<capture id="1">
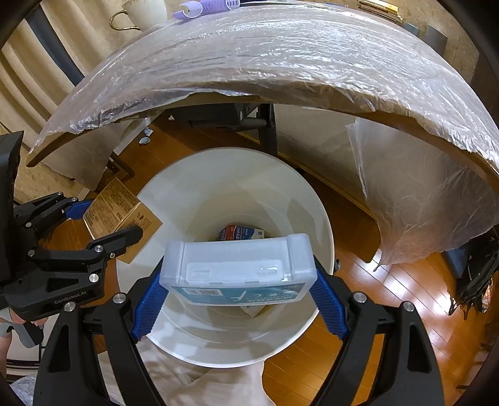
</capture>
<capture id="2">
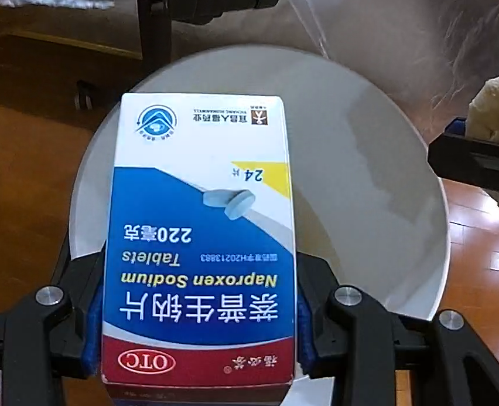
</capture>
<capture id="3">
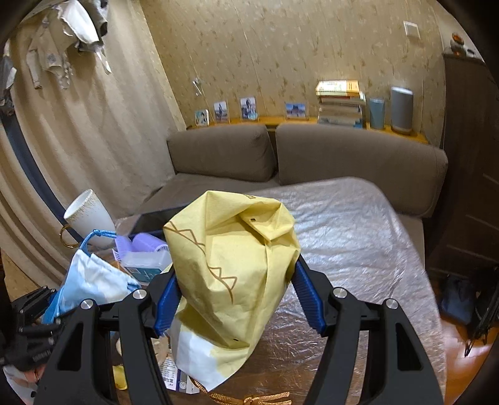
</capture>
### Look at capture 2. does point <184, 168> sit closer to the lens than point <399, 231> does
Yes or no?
yes

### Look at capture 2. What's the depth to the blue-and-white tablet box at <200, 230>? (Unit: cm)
8.3

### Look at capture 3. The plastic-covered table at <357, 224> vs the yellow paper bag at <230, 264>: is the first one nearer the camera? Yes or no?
no

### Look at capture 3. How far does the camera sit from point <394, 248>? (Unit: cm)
18.6

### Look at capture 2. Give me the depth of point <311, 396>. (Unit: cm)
22.3

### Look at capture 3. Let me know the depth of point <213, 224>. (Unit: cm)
9.5

